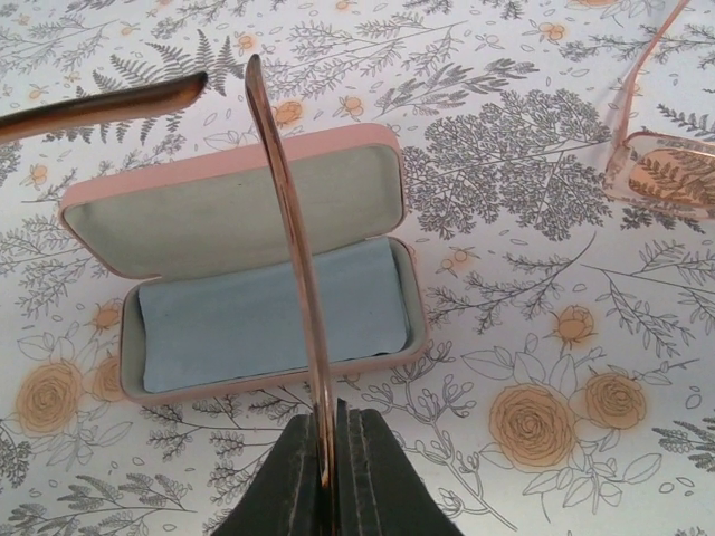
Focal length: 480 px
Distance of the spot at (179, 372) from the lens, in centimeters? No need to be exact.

25 cm.

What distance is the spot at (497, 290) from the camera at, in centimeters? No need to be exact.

26 cm.

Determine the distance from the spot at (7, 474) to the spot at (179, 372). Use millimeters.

108 mm.

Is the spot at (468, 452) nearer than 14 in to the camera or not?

Yes.

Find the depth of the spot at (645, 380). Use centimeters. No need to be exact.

24 cm.

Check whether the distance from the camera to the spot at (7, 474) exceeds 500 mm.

No.

